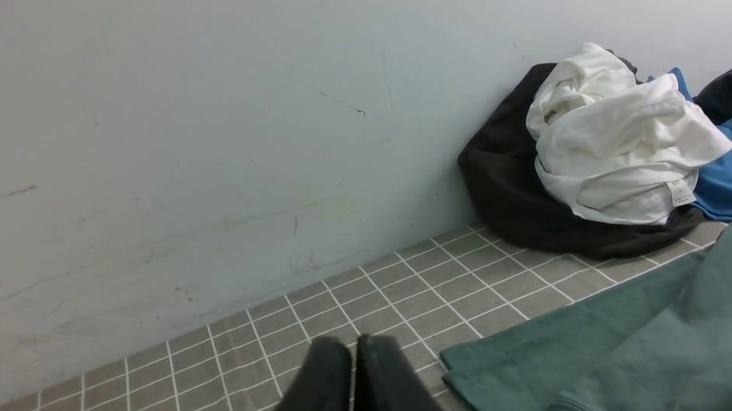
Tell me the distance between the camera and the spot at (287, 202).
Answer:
The spot at (287, 202) sits about 794 millimeters away.
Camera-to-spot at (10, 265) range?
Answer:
About 716 millimeters.
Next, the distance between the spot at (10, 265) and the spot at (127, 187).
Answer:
Estimated: 146 millimeters.
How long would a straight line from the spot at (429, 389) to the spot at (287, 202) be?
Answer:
Just about 289 millimeters.
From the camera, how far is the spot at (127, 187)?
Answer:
728 millimeters.
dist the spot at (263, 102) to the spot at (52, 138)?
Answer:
About 214 millimeters.
